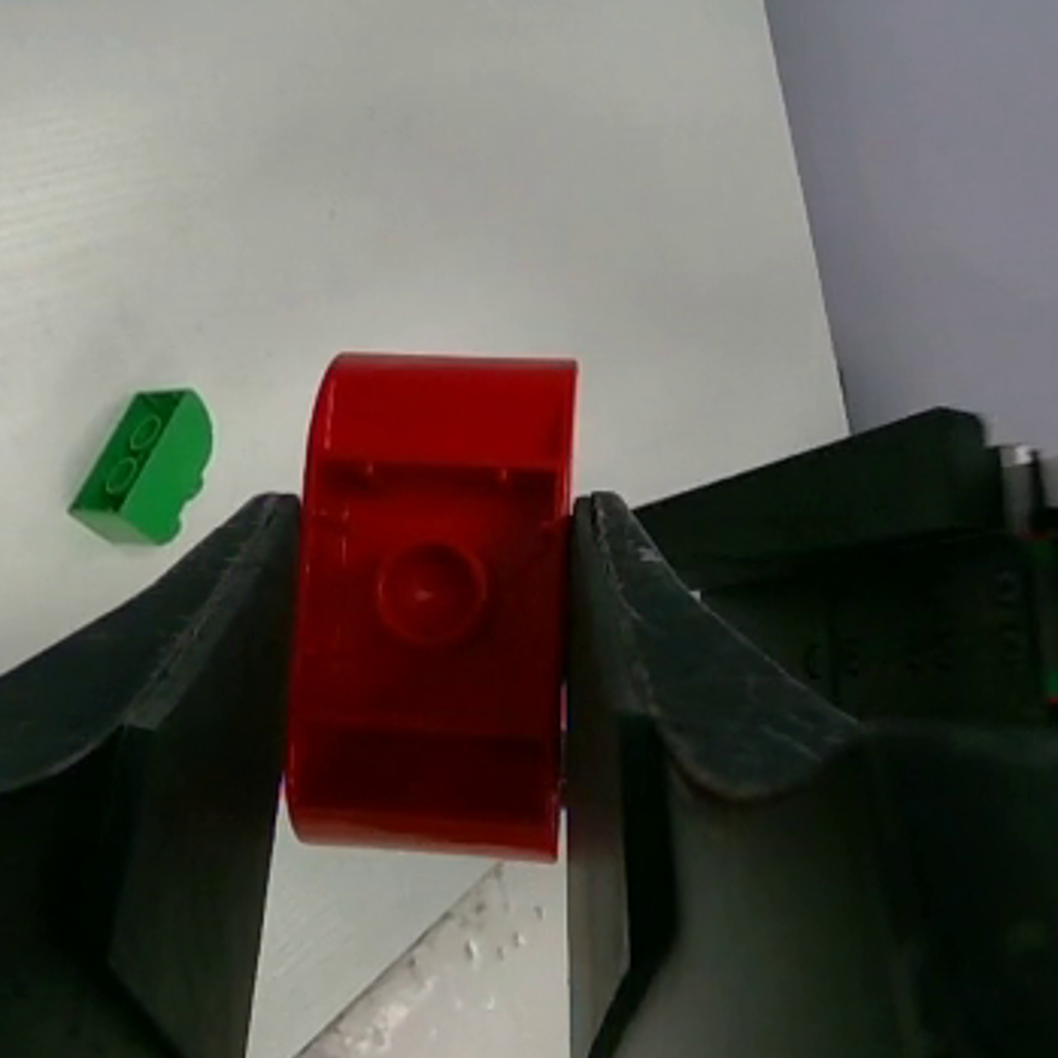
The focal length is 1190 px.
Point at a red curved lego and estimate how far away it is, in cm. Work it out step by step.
Location: (425, 701)
Edge pixels: (420, 846), (439, 359)
Size in the image = √((439 - 420)² + (846 - 359)²) = 487 px
Actual size ≈ 5.6 cm
Depth = focal length · actual size / size in the image = 1190 · 5.6 / 487 = 13.7 cm
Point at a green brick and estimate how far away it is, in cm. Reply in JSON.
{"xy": [150, 468], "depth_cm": 36.4}
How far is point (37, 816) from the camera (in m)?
0.061
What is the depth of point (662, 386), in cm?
62.4
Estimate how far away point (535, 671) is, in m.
0.131
